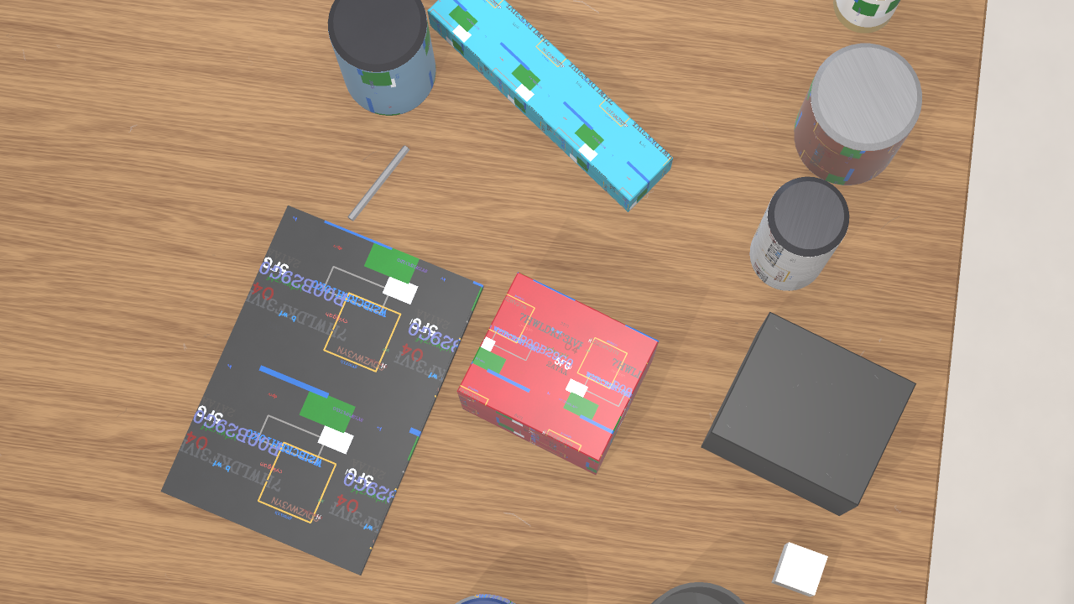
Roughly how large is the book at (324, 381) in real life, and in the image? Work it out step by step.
Physical span ≈ 21.8 cm
Endpoints: (260, 533), (383, 244)
Span in pixels = sqrt((383 - 260)^2 + (533 - 244)^2) = 314 px
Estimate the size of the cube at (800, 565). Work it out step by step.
Physical span ≈ 3.0 cm
Endpoints: (792, 590), (807, 548)
Span in pixels = sqrt((807 - 792)^2 + (590 - 548)^2) = 45 px
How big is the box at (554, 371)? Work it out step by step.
Physical span ≈ 10.5 cm
Endpoints: (485, 337), (627, 408)
Span in pixels = sqrt((627 - 485)^2 + (408 - 337)^2) = 159 px
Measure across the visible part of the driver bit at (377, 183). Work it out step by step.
Physical span ≈ 6.6 cm
Endpoints: (350, 219), (407, 146)
Span in pixels = sqrt((407 - 350)^2 + (219 - 146)^2) = 93 px
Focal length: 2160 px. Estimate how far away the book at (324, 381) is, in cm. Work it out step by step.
Depth = focal length * physical span / span in pixels = 2160 * 21.8 / 314 = 150.0 cm
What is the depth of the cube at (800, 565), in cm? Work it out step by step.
Depth = focal length * physical span / span in pixels = 2160 * 3.0 / 45 = 144.0 cm
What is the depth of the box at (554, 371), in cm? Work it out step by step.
Depth = focal length * physical span / span in pixels = 2160 * 10.5 / 159 = 142.6 cm
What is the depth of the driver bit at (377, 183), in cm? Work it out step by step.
Depth = focal length * physical span / span in pixels = 2160 * 6.6 / 93 = 153.3 cm
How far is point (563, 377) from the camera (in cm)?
141.1
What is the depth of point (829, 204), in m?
1.39
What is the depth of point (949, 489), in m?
2.43
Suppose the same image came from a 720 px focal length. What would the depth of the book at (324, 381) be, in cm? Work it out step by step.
Depth = focal length * physical span / span in pixels = 720 * 21.8 / 314 = 50.0 cm
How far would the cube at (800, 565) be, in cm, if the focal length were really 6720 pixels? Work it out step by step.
Depth = focal length * physical span / span in pixels = 6720 * 3.0 / 45 = 448.0 cm
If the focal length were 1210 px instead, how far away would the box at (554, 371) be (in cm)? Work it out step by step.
Depth = focal length * physical span / span in pixels = 1210 * 10.5 / 159 = 79.9 cm
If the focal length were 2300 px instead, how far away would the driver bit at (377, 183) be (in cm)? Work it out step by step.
Depth = focal length * physical span / span in pixels = 2300 * 6.6 / 93 = 163.2 cm
